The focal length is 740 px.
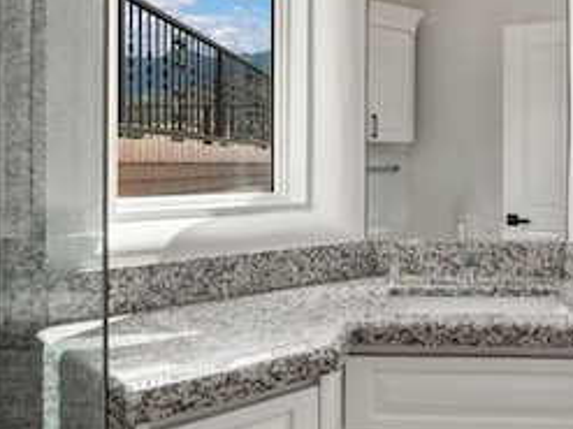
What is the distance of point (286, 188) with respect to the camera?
2.15 m

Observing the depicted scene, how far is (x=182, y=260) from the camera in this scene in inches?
71.2

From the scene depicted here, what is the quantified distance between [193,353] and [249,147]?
0.87 m

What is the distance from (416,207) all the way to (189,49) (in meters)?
0.75

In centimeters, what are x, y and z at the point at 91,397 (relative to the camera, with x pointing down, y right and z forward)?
(28, -29, 121)

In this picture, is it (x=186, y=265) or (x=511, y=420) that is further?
(x=186, y=265)

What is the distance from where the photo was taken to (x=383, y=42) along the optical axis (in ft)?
6.76

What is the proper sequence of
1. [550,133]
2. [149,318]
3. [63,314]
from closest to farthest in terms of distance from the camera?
[63,314] → [149,318] → [550,133]

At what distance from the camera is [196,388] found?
122cm

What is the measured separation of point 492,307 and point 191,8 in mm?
1093

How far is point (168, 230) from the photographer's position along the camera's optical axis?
6.04 feet

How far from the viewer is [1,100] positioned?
4.52 ft

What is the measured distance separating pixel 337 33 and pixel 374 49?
0.11 metres

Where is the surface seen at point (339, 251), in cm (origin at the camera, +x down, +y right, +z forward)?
(10, 16, 205)

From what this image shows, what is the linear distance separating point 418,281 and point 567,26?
2.72 feet

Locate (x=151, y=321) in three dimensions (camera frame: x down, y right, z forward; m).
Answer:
(0.22, -0.27, 1.65)

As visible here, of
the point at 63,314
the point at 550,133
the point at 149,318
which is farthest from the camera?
the point at 550,133

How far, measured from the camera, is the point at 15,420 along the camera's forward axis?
4.54 ft

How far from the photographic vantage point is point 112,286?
5.59ft

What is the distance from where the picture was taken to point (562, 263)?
1986 mm

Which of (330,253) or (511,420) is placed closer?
(511,420)

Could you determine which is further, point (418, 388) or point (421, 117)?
point (421, 117)

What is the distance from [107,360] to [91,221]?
8.9 inches
